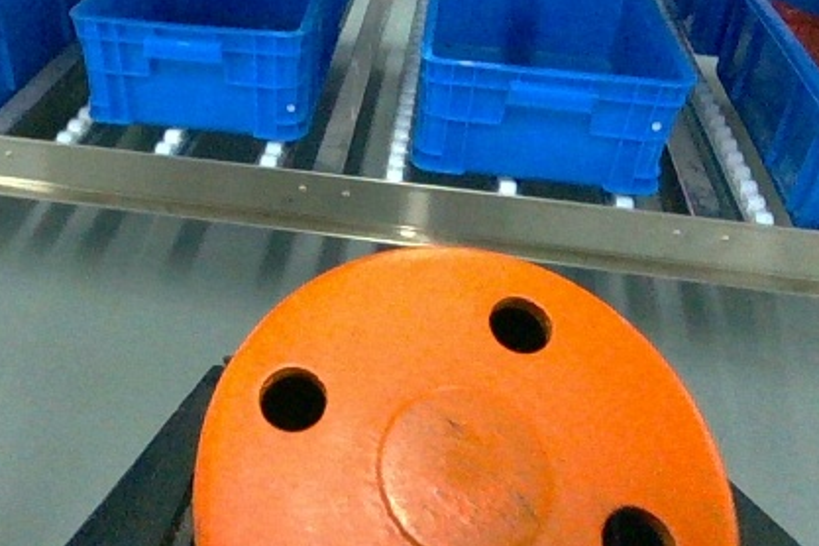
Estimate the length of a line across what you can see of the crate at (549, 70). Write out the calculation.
Actual size ~ 32.0 cm
Endpoints: (423, 55), (691, 87)
Size in the image = sqrt((691 - 423)**2 + (87 - 55)**2) = 270 px
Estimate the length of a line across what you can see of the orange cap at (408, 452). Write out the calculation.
Actual size ~ 4.8 cm
Endpoints: (199, 452), (717, 452)
Size in the image = 717 - 199 = 518 px
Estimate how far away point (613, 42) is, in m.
1.346
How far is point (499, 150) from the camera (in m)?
1.028
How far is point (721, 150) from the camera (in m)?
1.151
